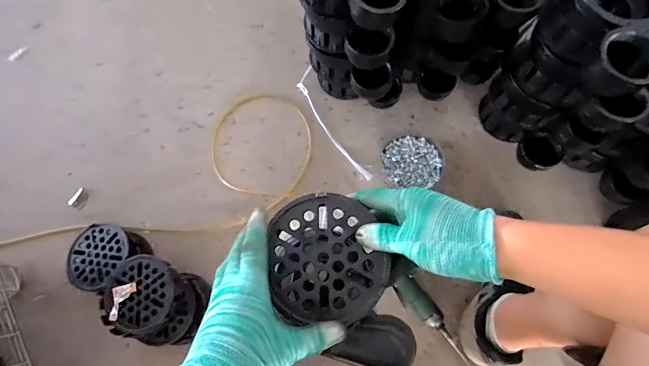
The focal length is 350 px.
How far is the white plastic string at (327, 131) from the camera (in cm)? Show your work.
Opposite edges: (306, 70), (369, 181)
Real size ~ 29.5 cm
Apparent size = sqrt((369 - 306)**2 + (181 - 70)**2) = 128 px
Depth = focal length * real size / apparent size = 350 * 29.5 / 128 = 80.7 cm
